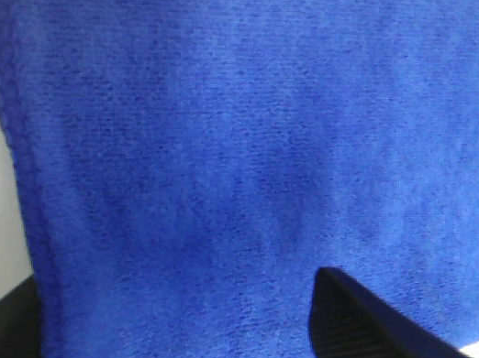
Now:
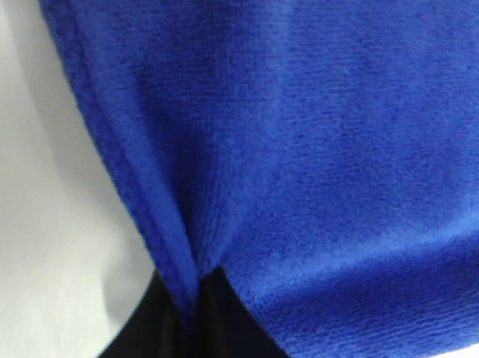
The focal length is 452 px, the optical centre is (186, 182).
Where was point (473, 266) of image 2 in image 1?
out of view
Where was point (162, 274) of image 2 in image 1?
on the gripper
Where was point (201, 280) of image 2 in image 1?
on the gripper
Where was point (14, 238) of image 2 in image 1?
out of view
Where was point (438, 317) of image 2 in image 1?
out of view
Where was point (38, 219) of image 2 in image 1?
out of view
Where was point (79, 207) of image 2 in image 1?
out of view
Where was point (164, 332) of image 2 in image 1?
on the gripper
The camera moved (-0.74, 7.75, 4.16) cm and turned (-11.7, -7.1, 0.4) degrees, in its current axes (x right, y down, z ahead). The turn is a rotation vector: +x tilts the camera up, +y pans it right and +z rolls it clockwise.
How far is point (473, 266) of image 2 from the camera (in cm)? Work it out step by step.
Same point in image 1: out of view, so can't triangulate
Depth by eye ≈ 14.2 cm
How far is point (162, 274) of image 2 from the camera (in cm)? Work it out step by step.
Same point in image 1: it moves with the camera, so can't triangulate
Depth by eye ≈ 10.2 cm
